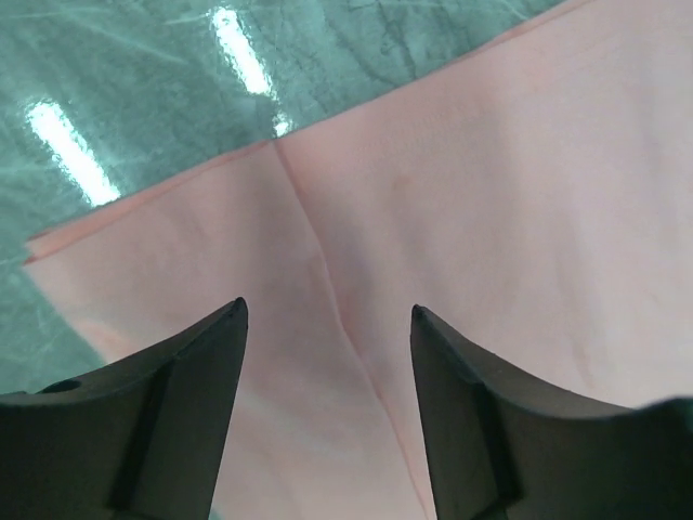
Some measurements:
Give the lateral move that would center the gripper on the cloth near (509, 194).
Options: right by 88 mm | left by 88 mm
right by 88 mm
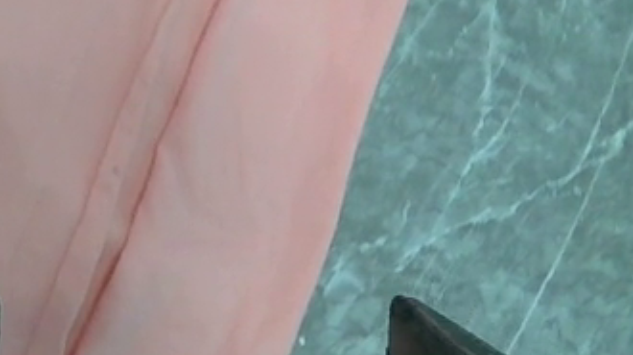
Give the lateral move that would center the gripper on the pink cloth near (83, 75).
Options: left by 47 mm | right by 47 mm
left by 47 mm
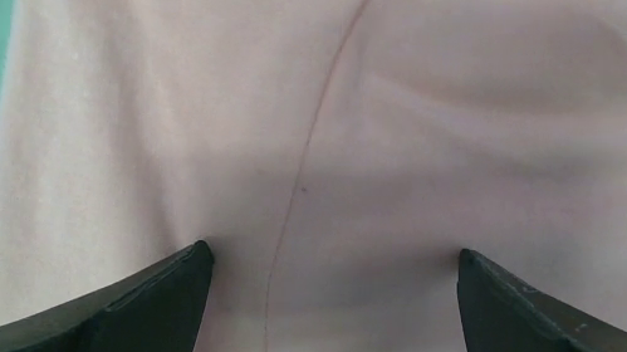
Give the lateral move that would center the gripper on the cloth near (342, 88). A rough figure will do.
right by 3 mm
